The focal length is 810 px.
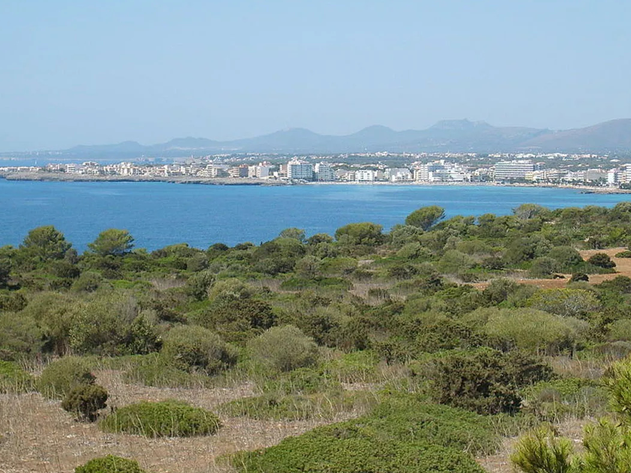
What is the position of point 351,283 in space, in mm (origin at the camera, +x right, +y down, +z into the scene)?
(1159, 1524, 26489)

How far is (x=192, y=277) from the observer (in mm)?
24958

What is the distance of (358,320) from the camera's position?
15868mm

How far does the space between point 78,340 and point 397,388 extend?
5914mm

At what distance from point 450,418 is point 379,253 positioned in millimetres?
29394

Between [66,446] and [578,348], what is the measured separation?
928 centimetres

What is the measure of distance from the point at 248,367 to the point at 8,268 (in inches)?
649

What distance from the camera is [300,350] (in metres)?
12.8

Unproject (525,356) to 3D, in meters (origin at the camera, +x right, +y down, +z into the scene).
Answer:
(2.94, 1.69, 11.49)

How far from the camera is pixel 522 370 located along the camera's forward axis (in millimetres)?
11065

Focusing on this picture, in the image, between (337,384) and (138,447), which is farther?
(337,384)

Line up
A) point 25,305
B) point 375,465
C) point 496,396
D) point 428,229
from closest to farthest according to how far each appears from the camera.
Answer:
point 375,465 → point 496,396 → point 25,305 → point 428,229

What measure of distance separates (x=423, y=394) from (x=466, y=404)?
688mm

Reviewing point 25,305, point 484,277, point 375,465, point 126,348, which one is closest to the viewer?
point 375,465

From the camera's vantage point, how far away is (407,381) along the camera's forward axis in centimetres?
1122

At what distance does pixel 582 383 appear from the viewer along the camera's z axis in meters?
10.8

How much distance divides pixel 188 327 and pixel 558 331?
6.36 meters

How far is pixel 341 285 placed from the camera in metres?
25.9

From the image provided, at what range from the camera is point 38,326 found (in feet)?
48.1

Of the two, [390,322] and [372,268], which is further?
[372,268]

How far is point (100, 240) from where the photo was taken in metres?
38.2

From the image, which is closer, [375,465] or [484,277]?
[375,465]

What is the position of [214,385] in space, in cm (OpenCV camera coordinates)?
(-147, 216, 1179)
